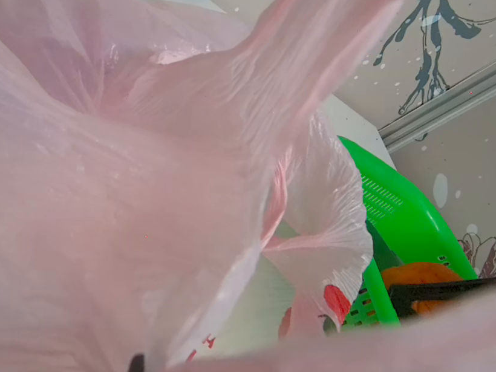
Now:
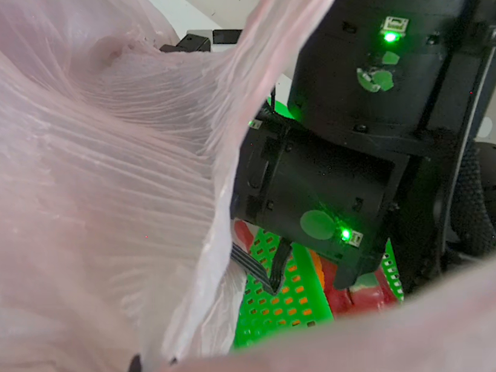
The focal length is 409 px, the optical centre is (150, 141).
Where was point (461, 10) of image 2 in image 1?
moved
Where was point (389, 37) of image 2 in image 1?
moved
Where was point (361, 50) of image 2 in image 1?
moved
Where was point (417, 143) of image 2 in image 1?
moved
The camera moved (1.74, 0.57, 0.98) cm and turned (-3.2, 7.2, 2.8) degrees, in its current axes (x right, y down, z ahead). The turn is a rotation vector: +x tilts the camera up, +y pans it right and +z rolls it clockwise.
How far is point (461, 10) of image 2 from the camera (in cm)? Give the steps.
Match in image 1: it moved, so can't triangulate
Estimated depth ≈ 13.9 cm
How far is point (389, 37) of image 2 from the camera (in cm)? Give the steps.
Match in image 1: it moved, so can't triangulate
Estimated depth ≈ 14.2 cm
